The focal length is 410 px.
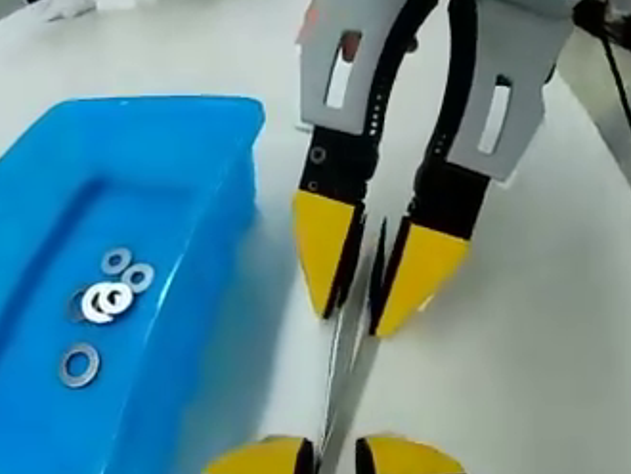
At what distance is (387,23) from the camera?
0.113m

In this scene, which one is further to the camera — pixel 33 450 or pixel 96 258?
pixel 96 258

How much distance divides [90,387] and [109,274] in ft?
0.173

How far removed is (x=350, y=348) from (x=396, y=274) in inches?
1.40

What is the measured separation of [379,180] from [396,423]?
13.0cm

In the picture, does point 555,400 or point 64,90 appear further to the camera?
point 64,90

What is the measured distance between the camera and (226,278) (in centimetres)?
16.3

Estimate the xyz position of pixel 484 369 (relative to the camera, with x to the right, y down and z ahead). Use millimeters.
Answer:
(65, 50, 139)

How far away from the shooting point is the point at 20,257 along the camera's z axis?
158 millimetres

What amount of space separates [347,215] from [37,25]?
0.788 meters

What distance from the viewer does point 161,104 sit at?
0.172 metres

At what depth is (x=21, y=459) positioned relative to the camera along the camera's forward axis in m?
0.102

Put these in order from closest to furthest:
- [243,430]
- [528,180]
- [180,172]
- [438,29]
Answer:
[243,430] < [180,172] < [528,180] < [438,29]

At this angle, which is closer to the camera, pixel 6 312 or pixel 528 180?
pixel 6 312

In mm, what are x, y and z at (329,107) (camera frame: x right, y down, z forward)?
(4, -41, 123)

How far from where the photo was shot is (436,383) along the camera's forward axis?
0.445 feet

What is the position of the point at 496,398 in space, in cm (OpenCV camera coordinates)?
(6.7, 5.9, 13.0)

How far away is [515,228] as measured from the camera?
0.193 metres

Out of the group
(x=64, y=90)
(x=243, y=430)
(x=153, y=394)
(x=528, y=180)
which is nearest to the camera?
(x=153, y=394)

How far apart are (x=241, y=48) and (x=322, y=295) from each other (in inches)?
11.79

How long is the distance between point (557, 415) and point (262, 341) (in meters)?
0.119

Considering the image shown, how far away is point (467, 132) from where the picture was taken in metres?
0.115

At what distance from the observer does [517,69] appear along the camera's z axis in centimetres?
10.7
